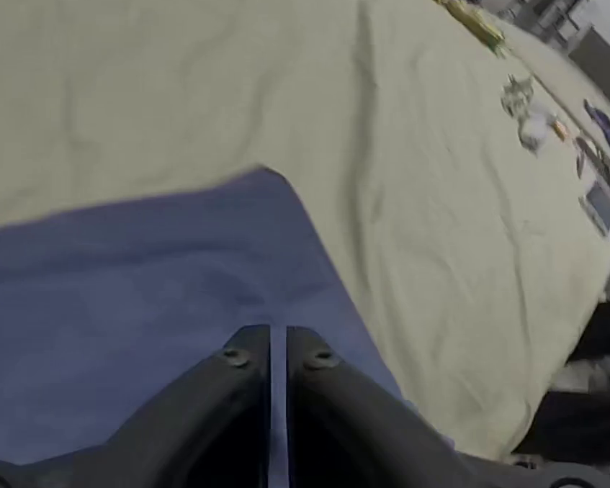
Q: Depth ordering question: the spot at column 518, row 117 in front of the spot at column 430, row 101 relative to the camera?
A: nope
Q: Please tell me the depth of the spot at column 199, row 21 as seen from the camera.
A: ~30.9 centimeters
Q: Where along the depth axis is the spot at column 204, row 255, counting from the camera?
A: ~17.9 centimeters
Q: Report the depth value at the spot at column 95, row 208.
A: ~18.8 centimeters
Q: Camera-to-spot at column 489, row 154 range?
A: ~45.1 centimeters
